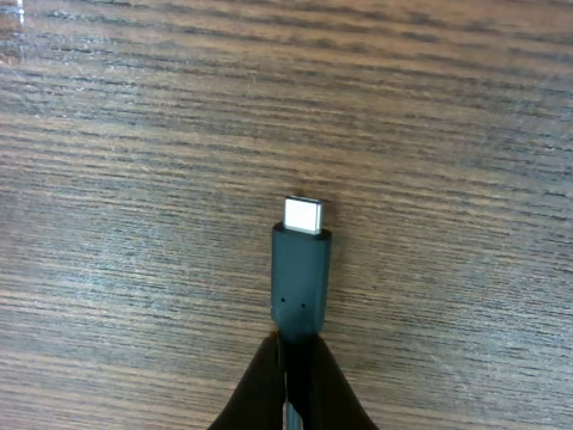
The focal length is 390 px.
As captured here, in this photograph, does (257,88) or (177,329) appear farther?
(177,329)

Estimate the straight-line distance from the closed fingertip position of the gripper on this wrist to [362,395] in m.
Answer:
0.020

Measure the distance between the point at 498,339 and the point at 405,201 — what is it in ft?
0.131

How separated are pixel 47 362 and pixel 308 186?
0.084 meters

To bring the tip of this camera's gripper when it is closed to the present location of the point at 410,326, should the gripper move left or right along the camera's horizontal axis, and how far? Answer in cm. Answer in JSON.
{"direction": "right", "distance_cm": 2.6}

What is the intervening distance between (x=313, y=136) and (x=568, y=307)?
6.5 centimetres

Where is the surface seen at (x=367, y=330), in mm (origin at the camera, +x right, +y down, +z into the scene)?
(18, 26, 88)

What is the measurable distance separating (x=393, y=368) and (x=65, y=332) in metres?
0.081

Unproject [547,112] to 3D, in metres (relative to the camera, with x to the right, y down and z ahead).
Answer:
(0.046, -0.018, 0.067)

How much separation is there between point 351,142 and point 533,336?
6.0cm

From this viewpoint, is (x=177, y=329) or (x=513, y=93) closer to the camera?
(x=513, y=93)

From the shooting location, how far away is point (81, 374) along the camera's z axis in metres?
0.102

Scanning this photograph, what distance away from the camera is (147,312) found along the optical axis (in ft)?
0.302

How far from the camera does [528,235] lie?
7.6 cm

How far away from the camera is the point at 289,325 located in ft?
0.277

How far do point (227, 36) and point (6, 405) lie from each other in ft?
0.380

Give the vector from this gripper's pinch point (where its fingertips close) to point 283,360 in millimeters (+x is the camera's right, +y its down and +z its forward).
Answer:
(-2, -3, -12)

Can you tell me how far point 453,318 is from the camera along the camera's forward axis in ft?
0.276

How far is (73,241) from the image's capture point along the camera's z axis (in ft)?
0.285

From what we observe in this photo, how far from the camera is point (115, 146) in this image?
7.8 cm

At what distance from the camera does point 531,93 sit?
0.066m

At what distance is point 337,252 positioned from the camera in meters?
0.081

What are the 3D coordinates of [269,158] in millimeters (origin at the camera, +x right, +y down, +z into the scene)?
(-3, -11, 75)
